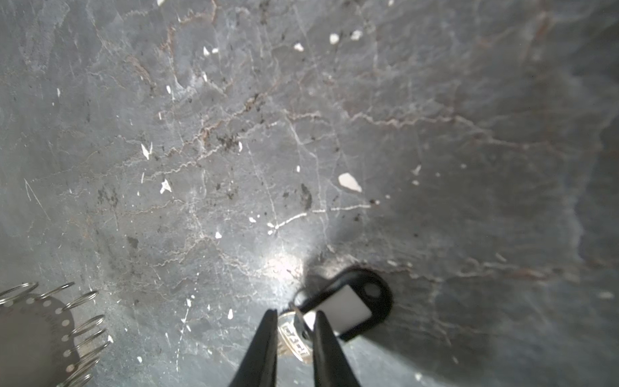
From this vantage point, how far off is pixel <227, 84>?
~9.8 cm
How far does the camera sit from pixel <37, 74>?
~17.1 cm
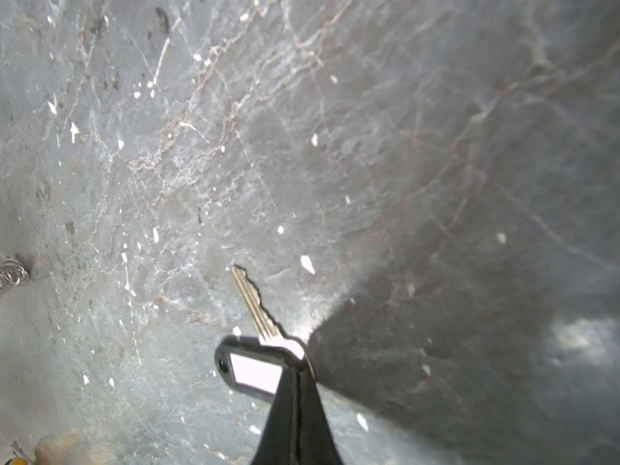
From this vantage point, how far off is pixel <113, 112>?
~12.1 cm
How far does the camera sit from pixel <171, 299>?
~13.3 cm
